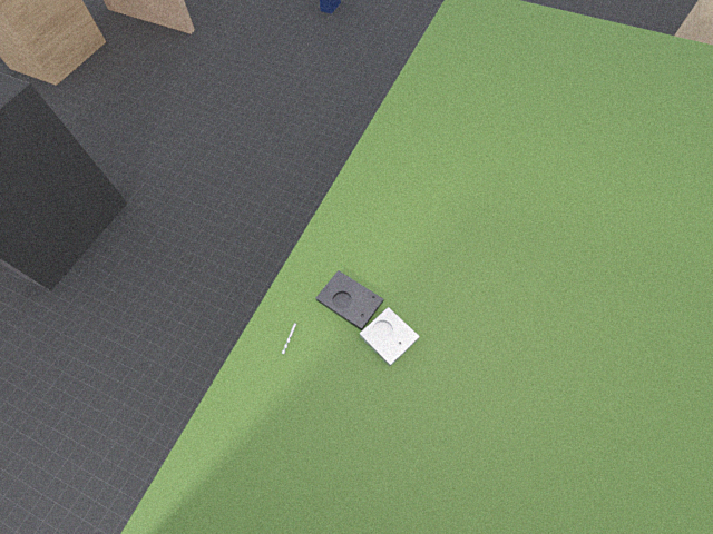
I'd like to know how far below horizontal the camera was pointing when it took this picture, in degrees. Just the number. 62
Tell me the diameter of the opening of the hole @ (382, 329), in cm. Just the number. 3.6
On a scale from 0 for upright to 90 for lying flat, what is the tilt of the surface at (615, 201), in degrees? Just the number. 90
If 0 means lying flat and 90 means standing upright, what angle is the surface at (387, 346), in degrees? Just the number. 0
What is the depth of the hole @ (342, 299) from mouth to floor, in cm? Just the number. 1.0
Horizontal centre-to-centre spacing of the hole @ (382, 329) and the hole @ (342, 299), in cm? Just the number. 9.4
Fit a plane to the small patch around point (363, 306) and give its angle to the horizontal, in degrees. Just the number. 0
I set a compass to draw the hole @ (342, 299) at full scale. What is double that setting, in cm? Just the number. 3.5
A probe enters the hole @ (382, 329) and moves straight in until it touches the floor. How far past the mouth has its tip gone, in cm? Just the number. 1.0
